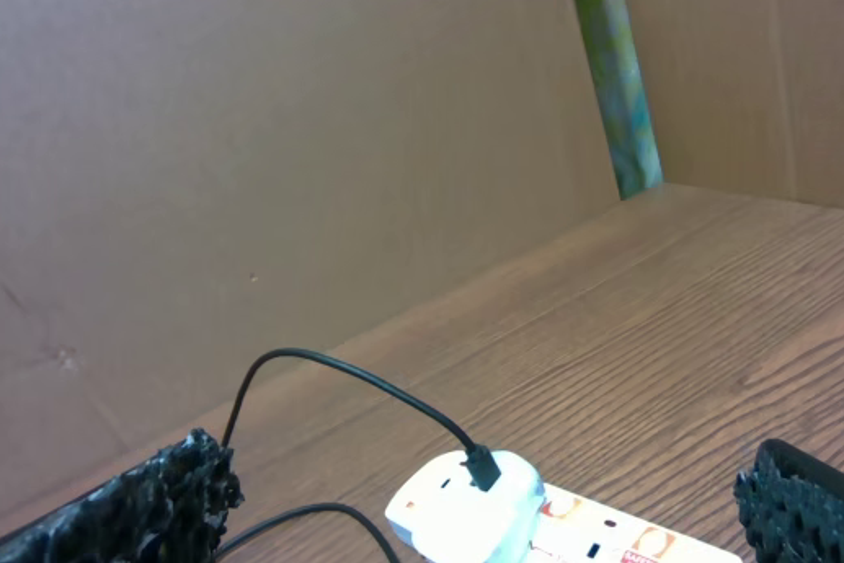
The remaining forward travel before the fingers are even with the white adapter at pixel column 470, row 526 is 0.113 metres.
In the gripper's camera frame, the direction toward the white adapter at pixel column 470, row 526 is down.
The sideways correction needed to align the end effector with the white adapter at pixel column 470, row 526 is 0.013 metres left.
